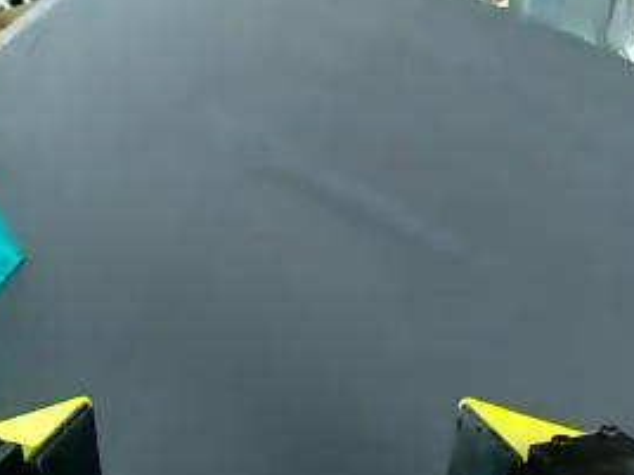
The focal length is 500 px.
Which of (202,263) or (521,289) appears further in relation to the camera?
(202,263)

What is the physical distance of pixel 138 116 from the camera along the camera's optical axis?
2.010 ft

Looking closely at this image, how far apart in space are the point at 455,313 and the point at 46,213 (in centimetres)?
48.6

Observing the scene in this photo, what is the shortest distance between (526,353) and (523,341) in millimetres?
11

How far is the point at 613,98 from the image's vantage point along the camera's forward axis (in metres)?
0.49

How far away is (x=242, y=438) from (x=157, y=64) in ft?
1.74

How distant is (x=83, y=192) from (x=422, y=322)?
0.42 metres

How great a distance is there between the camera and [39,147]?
0.63 meters

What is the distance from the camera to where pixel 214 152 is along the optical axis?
0.55 metres

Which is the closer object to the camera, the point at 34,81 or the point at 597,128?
the point at 597,128

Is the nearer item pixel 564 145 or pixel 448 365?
pixel 448 365

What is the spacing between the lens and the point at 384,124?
20.78 inches

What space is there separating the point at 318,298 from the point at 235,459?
0.16 meters

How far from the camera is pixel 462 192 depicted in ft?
1.53

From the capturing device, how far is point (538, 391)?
1.194 ft

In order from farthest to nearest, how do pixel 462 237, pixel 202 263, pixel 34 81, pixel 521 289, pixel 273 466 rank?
pixel 34 81
pixel 202 263
pixel 462 237
pixel 521 289
pixel 273 466

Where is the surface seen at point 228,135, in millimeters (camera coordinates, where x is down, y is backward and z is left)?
(-117, -563, 102)

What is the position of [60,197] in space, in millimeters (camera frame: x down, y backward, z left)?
(-49, -566, 320)

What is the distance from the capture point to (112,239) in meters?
0.52

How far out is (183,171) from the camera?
547mm

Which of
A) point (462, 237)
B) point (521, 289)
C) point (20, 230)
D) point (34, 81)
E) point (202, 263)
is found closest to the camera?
point (521, 289)

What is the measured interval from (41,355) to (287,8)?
569 millimetres

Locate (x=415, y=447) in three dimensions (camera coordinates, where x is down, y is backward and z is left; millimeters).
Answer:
(164, -361, -78)
